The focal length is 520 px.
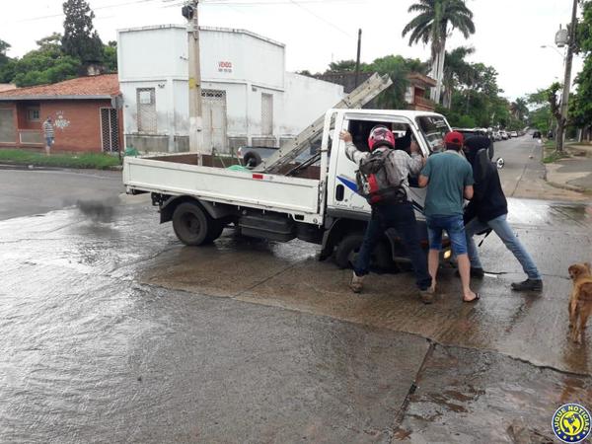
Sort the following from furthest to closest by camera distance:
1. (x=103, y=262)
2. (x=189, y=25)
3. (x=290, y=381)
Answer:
(x=189, y=25)
(x=103, y=262)
(x=290, y=381)

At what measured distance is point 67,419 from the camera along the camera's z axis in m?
3.46

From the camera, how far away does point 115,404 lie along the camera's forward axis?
3.63 m

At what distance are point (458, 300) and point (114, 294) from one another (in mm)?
3822

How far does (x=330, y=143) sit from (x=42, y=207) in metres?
8.06

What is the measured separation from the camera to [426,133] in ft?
20.6

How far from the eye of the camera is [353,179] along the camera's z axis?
20.6 ft

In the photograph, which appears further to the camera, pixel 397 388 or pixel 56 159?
pixel 56 159

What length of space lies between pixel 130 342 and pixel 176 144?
19.8m

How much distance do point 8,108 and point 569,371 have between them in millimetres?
31933

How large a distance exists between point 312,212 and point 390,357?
8.77ft

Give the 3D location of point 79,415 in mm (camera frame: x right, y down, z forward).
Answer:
(-1450, 1298, 3500)

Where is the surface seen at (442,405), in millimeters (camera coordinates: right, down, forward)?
(1014, 1267, 3617)

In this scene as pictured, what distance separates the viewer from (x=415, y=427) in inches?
132

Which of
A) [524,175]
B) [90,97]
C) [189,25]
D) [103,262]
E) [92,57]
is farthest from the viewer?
[92,57]

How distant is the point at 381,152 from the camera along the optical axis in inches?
216

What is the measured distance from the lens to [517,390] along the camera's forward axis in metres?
3.81

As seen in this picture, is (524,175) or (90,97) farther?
(90,97)

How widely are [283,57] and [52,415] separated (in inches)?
971

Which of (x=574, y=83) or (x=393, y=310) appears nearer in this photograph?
(x=393, y=310)

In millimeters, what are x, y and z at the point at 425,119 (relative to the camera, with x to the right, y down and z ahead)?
(1599, -1258, 6441)

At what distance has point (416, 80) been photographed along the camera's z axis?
42938 mm

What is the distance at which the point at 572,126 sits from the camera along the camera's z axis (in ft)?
99.0
